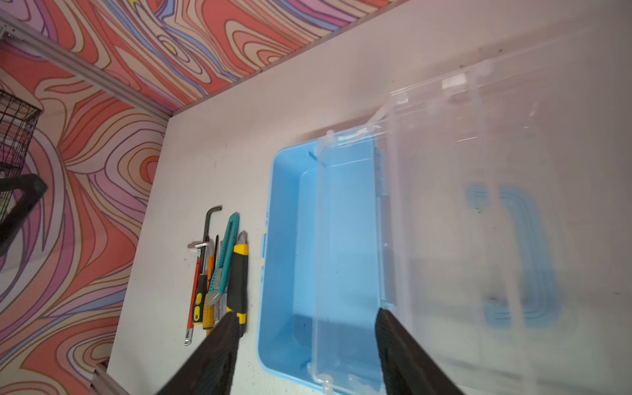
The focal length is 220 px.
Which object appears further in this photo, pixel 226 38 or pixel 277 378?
pixel 226 38

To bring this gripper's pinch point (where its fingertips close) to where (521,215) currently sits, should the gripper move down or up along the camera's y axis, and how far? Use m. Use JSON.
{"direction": "up", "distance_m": 0.033}

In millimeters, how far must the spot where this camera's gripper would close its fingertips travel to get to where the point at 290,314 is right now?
257

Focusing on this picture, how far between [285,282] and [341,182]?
163mm

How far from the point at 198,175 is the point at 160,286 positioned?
0.879 ft

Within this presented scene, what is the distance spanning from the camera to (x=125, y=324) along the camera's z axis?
58.6 centimetres

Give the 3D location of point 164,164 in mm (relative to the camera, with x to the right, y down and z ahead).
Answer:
(-439, -96, 699)

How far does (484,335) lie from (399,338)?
22.1cm

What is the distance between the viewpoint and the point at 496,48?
276 millimetres

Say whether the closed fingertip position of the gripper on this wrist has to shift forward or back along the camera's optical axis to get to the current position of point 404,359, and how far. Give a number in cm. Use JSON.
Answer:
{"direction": "back", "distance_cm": 2.6}

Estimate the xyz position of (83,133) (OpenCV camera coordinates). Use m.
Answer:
(-0.616, -0.166, 0.619)

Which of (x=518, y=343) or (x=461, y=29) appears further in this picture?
(x=461, y=29)

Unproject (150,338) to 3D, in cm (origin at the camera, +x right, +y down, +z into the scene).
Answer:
(-35.3, 30.6, 51.0)

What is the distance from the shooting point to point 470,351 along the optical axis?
0.22 m

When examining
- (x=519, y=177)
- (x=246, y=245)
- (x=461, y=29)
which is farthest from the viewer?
(x=246, y=245)

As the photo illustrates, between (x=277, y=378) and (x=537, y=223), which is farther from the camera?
(x=277, y=378)

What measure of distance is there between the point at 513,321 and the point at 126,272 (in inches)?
34.80

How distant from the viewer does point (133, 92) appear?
2.324 feet

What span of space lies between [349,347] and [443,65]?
0.38 metres

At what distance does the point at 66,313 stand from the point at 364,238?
779mm

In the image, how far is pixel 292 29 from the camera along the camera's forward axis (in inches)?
18.57

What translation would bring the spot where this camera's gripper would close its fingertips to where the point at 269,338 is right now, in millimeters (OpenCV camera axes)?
(-43, 119, 190)

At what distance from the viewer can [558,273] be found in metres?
0.20

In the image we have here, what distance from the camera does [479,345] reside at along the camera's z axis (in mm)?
217

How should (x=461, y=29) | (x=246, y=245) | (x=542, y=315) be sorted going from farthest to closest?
(x=246, y=245) > (x=461, y=29) > (x=542, y=315)

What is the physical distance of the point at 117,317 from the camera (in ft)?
2.15

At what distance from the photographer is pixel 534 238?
0.22 meters
